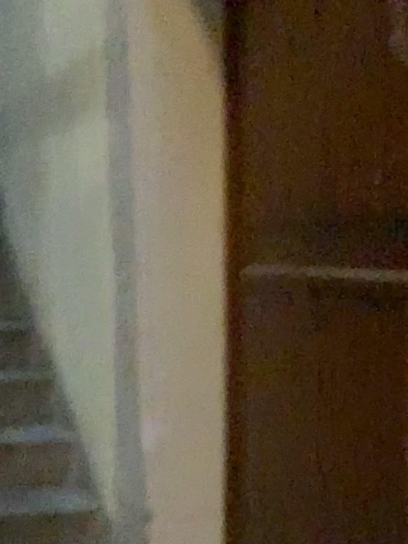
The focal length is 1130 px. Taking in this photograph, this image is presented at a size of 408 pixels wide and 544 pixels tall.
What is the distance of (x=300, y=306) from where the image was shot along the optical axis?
273cm

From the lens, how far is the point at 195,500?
3.08 m

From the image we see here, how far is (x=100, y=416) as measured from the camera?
361 centimetres

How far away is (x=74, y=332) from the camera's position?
12.6 ft

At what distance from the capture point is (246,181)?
313 centimetres

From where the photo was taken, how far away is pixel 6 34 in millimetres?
5015

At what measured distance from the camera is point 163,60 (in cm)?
301

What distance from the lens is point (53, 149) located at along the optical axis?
4.07 m
